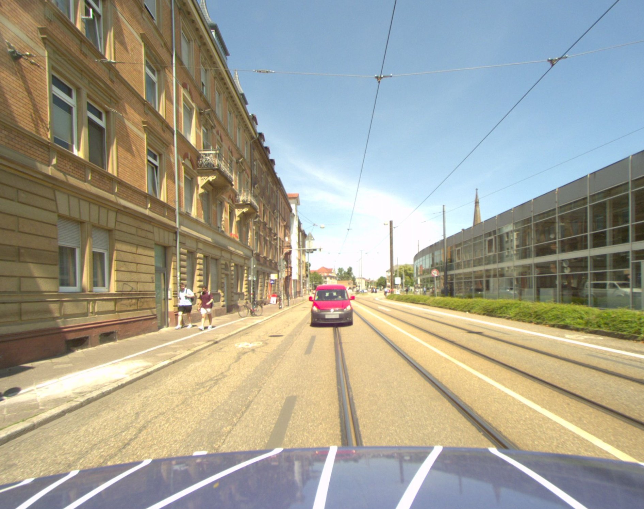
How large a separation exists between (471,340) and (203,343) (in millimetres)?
8437

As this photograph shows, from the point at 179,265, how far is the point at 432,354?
11.0 meters

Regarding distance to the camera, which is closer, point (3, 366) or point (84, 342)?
point (3, 366)

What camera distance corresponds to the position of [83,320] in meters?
8.31

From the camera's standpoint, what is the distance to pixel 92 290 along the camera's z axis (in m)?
9.17

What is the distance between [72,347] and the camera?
321 inches

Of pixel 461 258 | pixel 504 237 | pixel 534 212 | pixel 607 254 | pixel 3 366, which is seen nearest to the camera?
pixel 3 366

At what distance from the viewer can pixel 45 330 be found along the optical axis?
23.5ft

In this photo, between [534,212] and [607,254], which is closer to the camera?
[607,254]

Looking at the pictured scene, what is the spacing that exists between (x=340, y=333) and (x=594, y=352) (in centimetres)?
745

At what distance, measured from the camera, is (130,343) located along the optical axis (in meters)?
9.74

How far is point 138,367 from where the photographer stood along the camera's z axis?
22.7 ft

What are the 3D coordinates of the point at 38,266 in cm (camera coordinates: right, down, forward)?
(-633, 31, 724)

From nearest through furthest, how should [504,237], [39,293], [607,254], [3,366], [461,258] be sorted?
[3,366] < [39,293] < [607,254] < [504,237] < [461,258]

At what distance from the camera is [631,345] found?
7.85 meters

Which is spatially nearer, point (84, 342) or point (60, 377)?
point (60, 377)

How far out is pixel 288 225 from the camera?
162 ft

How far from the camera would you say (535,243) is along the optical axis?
19.9 m

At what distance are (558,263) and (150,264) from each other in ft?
68.4

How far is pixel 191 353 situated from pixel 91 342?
2.70m

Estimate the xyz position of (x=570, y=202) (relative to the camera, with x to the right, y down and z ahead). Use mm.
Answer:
(13741, -2800, 16976)

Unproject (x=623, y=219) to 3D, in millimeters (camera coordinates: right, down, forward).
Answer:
(21382, -2420, 21487)

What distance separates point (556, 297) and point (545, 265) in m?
4.37
